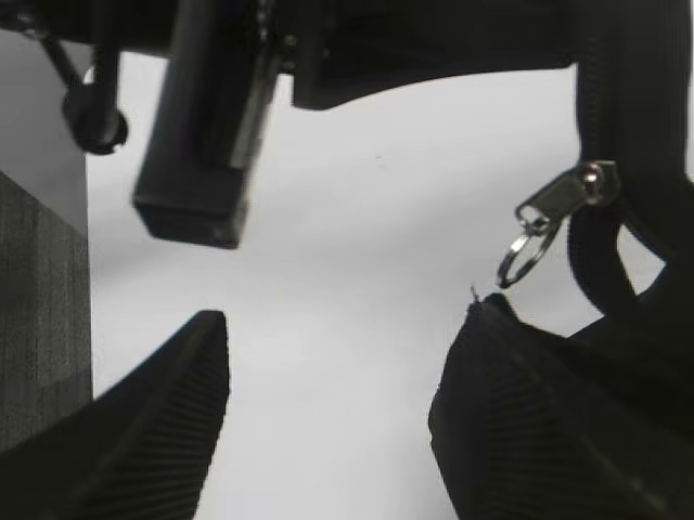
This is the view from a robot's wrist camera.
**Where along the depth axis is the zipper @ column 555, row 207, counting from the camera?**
About 14cm.

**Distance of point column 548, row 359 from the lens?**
About 9cm.

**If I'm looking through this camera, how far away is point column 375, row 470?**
About 32cm.

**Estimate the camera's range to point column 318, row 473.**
About 33cm.

